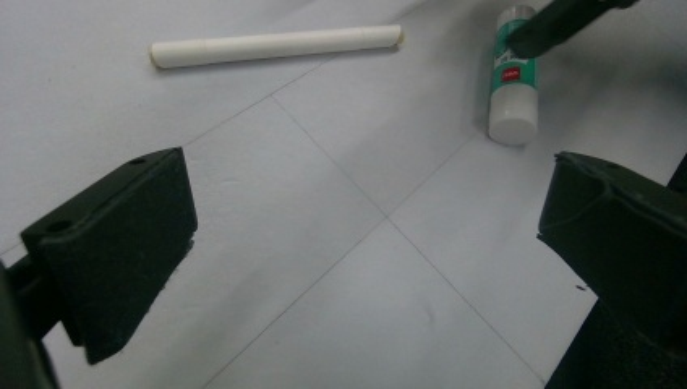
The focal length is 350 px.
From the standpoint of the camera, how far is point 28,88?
168mm

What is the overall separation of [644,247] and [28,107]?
0.763ft

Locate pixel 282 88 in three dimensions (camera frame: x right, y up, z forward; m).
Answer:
(-0.034, 0.060, 0.197)

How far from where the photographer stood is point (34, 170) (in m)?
0.154

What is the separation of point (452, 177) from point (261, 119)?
0.110 m

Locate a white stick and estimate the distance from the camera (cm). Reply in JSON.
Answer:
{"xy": [276, 44], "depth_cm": 20.1}

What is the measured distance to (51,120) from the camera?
0.539 ft

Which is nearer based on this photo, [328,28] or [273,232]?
[273,232]

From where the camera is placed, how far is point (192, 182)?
16.7 centimetres

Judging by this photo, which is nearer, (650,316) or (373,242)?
(650,316)

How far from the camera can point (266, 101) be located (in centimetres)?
19.2

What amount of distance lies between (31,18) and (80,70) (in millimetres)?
41

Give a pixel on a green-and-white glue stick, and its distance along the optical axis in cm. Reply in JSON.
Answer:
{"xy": [512, 76], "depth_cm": 20.4}

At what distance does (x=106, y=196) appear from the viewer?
64mm

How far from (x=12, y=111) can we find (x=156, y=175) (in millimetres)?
150

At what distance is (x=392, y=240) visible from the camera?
17.5 cm

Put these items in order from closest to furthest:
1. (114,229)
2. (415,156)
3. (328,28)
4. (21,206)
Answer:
(114,229) < (21,206) < (415,156) < (328,28)

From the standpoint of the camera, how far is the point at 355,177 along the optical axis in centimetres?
18.5

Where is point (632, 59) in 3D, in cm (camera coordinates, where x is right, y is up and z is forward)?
(22.5, 10.6, 27.2)
